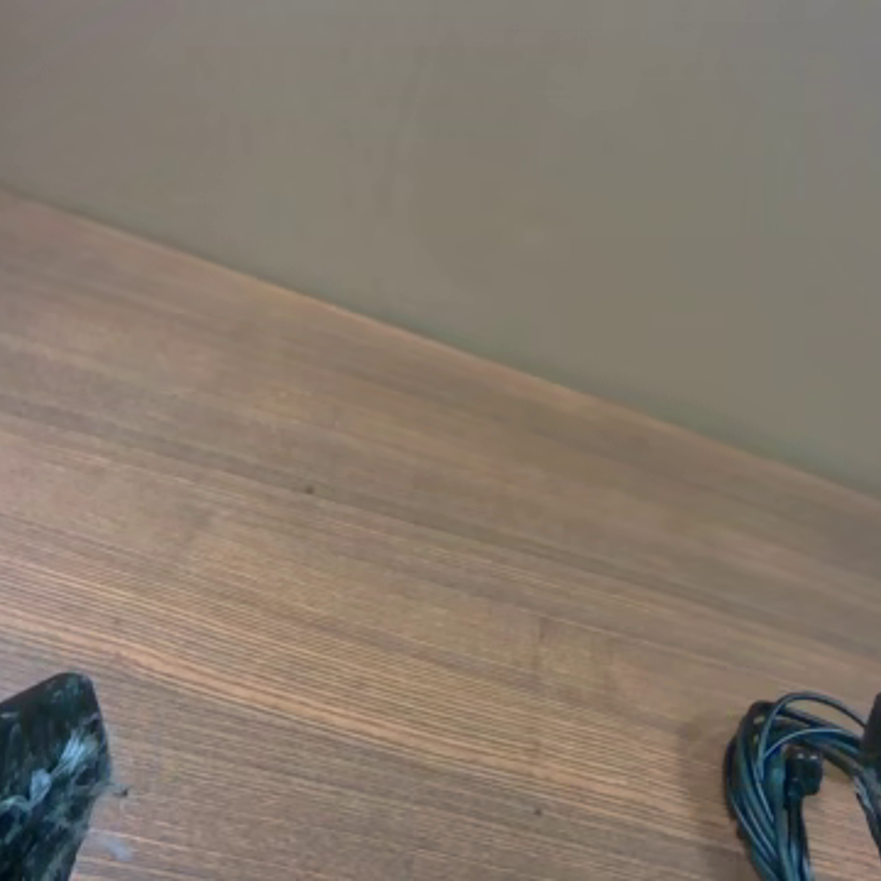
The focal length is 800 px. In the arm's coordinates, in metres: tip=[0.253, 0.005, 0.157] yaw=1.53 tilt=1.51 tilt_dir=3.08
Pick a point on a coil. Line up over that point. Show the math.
Coil: at (781, 781)
Spot straight below the gripper: below the picture
Offset right in the picture ≈ 0.182 m
Offset up in the picture ≈ 0.148 m
Picture right, in the arm's axes = (cos(yaw), sin(yaw)) = (cos(1.53), sin(1.53)) = (0.041, 0.999)
Picture up, in the arm's axes = (-sin(yaw), cos(yaw)) = (-0.999, 0.041)
Move = offset right × picture right + offset up × picture up = 0.182 × (0.041, 0.999) + 0.148 × (-0.999, 0.041) = (-0.140, 0.188) m
New position = tip + move = (0.253, 0.005) + (-0.140, 0.188) = (0.113, 0.193) m
Length of the move = √((-0.140)² + 0.188²) = 0.234 m
Already lined up (within 0.02 m)? 0.234 ≥ 0.02, so no
